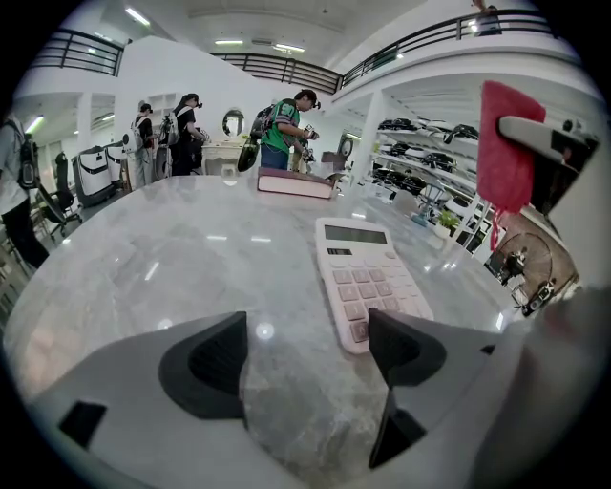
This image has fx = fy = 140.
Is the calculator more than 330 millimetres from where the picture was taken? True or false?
false

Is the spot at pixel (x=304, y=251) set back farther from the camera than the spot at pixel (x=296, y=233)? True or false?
false

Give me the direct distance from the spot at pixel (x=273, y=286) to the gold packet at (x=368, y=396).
not in frame

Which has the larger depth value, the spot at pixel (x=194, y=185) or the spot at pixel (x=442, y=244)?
the spot at pixel (x=442, y=244)

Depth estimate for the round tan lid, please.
can't see any round tan lid

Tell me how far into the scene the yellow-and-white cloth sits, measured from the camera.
not in frame

